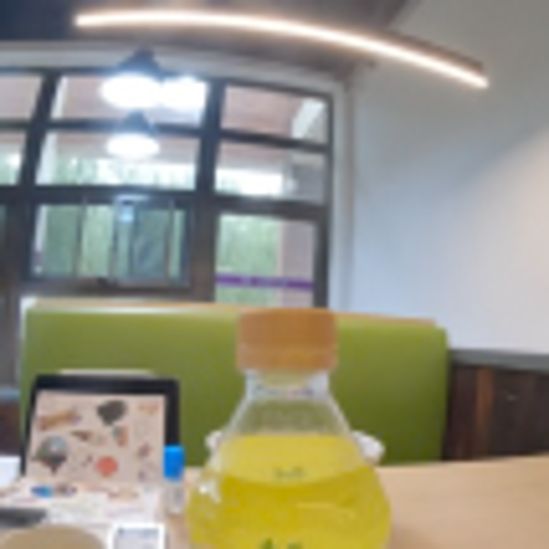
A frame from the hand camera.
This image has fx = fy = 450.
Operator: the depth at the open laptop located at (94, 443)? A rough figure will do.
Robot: 0.6 m
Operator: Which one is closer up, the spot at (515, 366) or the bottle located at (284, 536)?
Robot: The bottle located at (284, 536)
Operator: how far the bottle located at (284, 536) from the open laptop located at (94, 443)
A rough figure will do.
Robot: 0.6 m
